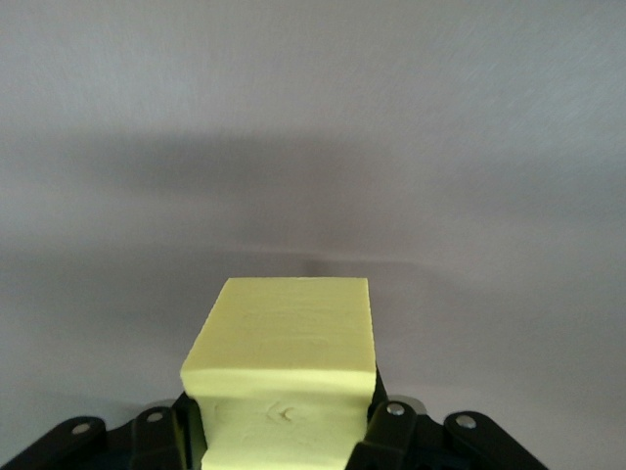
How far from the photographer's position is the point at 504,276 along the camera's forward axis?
0.667 ft

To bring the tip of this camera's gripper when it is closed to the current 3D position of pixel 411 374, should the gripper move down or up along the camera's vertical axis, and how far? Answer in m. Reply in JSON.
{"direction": "down", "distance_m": 0.023}

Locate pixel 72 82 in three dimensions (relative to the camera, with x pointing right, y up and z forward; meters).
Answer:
(-0.137, 0.087, 0.212)

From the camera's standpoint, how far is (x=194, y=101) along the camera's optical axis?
0.204 m

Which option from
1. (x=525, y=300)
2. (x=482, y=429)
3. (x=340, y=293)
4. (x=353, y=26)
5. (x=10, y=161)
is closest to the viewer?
(x=482, y=429)

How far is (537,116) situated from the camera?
0.180 meters

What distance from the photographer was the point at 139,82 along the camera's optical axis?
8.12 inches

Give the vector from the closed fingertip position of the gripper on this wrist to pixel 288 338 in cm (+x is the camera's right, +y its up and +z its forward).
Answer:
(0.1, 2.4, -3.2)

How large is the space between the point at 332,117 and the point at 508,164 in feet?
0.300

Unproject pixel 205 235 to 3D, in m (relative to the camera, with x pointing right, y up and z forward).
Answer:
(-0.064, 0.001, 0.223)

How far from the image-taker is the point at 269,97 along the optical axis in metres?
0.198

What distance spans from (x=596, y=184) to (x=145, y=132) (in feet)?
0.783

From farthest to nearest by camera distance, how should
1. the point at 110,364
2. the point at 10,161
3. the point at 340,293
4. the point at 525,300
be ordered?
the point at 110,364 → the point at 10,161 → the point at 525,300 → the point at 340,293

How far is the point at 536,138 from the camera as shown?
18.3 cm

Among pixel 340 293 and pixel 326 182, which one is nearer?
pixel 340 293

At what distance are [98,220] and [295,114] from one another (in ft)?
0.461

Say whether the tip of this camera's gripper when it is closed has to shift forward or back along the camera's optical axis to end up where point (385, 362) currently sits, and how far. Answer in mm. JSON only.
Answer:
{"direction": "forward", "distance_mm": 64}

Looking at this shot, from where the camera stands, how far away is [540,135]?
0.182m

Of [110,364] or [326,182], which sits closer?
[326,182]

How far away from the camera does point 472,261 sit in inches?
8.02

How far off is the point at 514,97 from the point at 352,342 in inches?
5.56

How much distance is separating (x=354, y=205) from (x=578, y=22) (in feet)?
0.427

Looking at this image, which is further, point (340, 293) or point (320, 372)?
point (340, 293)

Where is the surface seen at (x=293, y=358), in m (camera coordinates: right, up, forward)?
(-0.007, -0.040, 0.123)

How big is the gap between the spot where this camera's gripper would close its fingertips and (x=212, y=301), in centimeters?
9.0

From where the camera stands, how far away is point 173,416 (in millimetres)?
111

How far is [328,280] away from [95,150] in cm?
16.1
